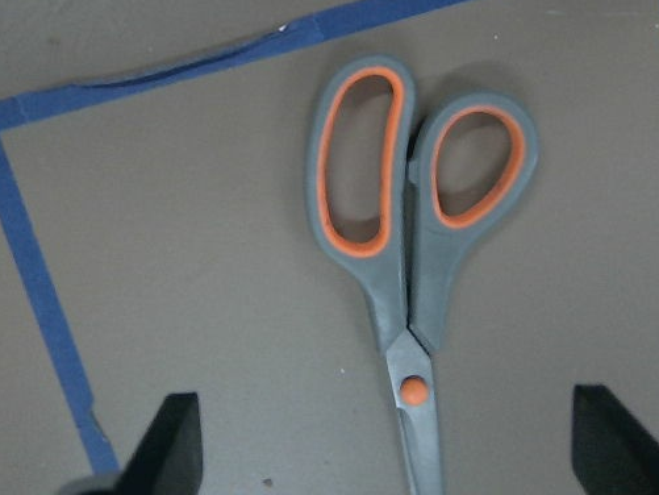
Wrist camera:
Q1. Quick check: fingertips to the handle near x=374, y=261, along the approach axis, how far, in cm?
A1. Moving straight along its axis, the tool tip reaches the level of the handle near x=374, y=261 after 4.8 cm.

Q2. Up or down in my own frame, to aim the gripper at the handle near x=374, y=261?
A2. For pointing at the handle near x=374, y=261, the required vertical shift in the gripper's frame is up.

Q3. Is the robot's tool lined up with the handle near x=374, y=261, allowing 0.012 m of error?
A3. nope

